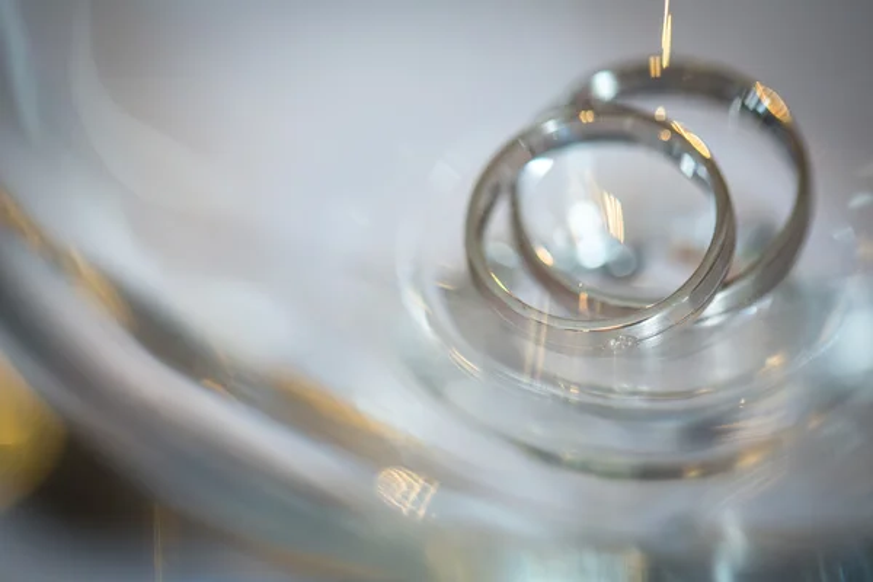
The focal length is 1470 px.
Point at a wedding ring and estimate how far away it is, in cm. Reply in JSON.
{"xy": [731, 98], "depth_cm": 10.9}
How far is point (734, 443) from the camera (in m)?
0.094
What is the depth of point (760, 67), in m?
0.114
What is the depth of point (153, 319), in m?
0.095
